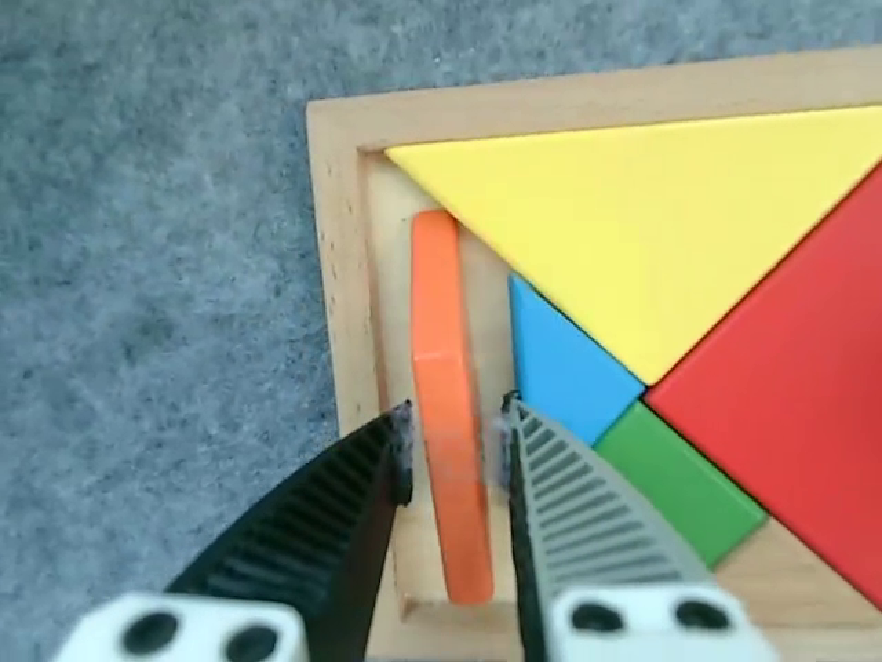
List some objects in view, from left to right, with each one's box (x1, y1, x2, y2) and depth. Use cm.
wooden puzzle tray: [307, 47, 882, 662]; 12.5 cm
yellow triangle block: [387, 106, 882, 385]; 11.7 cm
blue triangle block: [509, 274, 645, 445]; 12.4 cm
green wooden block: [595, 401, 766, 568]; 12.6 cm
red triangle block: [646, 164, 882, 607]; 12.0 cm

